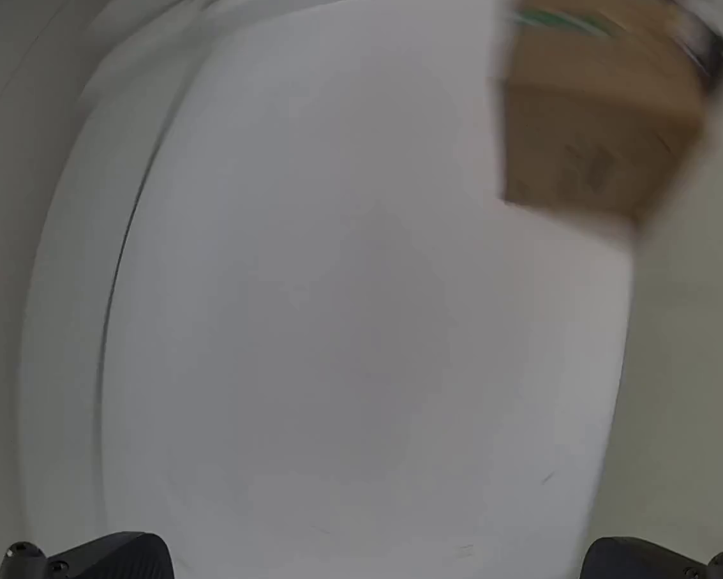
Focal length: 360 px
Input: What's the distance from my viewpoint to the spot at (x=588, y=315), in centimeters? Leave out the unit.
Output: 99.9
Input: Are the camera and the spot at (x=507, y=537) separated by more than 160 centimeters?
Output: no
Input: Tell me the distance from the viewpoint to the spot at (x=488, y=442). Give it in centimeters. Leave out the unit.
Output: 104.3
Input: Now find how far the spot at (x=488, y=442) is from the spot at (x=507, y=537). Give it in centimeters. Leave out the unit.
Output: 35.3
